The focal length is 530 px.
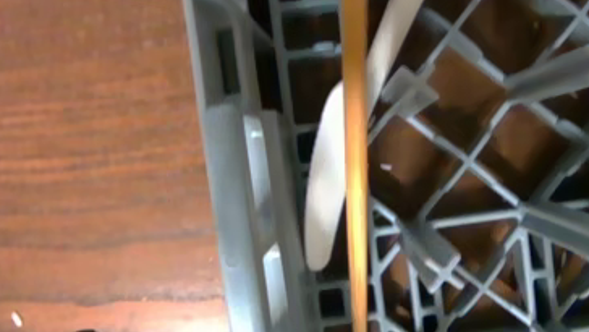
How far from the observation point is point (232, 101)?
14.7 cm

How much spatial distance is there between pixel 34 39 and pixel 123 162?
0.218ft

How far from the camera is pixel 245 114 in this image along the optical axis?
0.503ft

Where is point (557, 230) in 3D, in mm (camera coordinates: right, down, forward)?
(93, 23, 174)

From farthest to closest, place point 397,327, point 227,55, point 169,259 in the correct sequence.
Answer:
point 169,259 → point 397,327 → point 227,55

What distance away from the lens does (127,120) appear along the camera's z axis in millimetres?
248

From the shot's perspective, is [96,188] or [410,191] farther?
[96,188]

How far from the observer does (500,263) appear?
207mm

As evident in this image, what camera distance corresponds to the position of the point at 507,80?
20.8 centimetres

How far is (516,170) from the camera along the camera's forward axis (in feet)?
0.734

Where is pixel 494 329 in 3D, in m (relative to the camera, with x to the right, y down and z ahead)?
(0.088, 0.072, 0.220)

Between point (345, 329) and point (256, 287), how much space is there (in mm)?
101

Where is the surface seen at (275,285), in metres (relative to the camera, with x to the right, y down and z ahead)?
(-0.005, 0.037, 0.165)

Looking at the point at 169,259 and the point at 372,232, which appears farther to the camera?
the point at 169,259

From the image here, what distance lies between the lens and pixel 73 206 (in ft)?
0.824

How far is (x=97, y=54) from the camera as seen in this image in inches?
9.78

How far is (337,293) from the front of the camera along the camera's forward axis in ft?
0.739

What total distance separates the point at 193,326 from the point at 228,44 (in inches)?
5.73

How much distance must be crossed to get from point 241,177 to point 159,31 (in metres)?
0.129

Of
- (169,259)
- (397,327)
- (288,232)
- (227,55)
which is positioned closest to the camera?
(227,55)

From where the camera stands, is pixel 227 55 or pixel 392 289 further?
pixel 392 289

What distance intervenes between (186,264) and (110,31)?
0.109 metres
